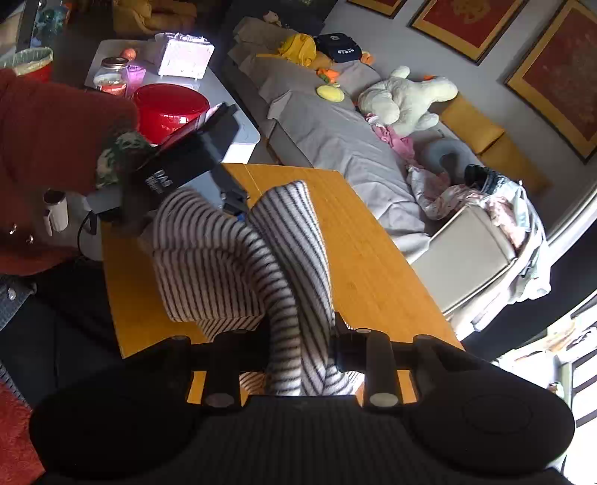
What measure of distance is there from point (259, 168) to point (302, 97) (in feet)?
3.455

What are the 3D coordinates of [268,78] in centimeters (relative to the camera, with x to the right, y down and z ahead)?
(-20.8, -111.3, 152.1)

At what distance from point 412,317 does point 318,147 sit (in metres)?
0.982

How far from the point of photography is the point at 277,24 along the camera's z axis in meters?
1.881

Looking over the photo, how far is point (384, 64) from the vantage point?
68.47 inches

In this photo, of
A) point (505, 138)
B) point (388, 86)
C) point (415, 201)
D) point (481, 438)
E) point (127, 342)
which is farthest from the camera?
point (388, 86)

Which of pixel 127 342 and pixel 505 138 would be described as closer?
pixel 127 342

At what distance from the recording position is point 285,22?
1.905m

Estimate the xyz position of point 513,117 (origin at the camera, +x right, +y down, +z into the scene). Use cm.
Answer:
(124.7, -79.3, 113.4)

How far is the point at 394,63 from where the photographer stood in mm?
1680

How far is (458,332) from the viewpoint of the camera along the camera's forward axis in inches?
39.20

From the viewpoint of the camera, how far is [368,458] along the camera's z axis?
0.127ft

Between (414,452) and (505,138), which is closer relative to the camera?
(414,452)

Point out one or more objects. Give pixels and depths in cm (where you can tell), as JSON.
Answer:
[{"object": "striped garment", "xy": [276, 261]}, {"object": "plush toy", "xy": [407, 101], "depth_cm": 134.0}, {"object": "red bowl", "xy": [168, 108], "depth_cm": 59.2}, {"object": "table", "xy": [373, 261], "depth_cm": 51.3}, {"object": "sofa", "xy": [336, 138], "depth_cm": 115.6}]

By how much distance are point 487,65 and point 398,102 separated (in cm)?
72.9

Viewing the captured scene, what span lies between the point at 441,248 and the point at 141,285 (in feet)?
2.805

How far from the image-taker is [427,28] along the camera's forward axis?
1.397 metres

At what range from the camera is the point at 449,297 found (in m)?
0.824
